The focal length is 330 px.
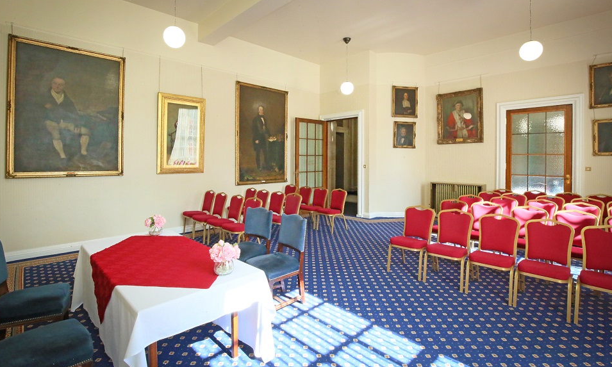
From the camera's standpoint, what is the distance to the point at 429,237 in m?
4.60

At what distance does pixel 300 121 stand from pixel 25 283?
6618 millimetres

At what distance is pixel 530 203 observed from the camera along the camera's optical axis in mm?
5446

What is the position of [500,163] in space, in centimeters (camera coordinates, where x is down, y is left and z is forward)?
(-47, -459, 796)

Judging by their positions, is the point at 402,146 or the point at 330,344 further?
the point at 402,146

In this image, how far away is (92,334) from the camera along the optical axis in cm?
295

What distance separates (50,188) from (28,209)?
419mm

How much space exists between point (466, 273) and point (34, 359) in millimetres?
4093

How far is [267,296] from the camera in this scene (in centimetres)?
258

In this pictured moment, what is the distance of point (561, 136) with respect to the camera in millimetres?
7271

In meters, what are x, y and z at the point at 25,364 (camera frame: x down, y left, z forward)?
(0.99, 1.55, 1.82)

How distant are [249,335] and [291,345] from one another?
1.31 ft

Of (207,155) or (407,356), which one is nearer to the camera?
(407,356)

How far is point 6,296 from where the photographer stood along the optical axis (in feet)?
8.49

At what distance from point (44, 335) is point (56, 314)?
61 cm

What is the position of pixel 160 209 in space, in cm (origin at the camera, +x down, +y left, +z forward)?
(50, 287, 655)

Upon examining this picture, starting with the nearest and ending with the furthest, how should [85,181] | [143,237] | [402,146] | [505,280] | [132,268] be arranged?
[132,268] < [143,237] < [505,280] < [85,181] < [402,146]

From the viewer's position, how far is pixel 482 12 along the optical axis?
21.2 ft

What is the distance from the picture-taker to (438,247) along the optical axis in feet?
14.0

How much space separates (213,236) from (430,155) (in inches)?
242

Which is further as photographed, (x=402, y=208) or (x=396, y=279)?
(x=402, y=208)

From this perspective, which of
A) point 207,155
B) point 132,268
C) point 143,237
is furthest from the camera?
point 207,155

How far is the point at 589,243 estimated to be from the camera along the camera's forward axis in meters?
3.48
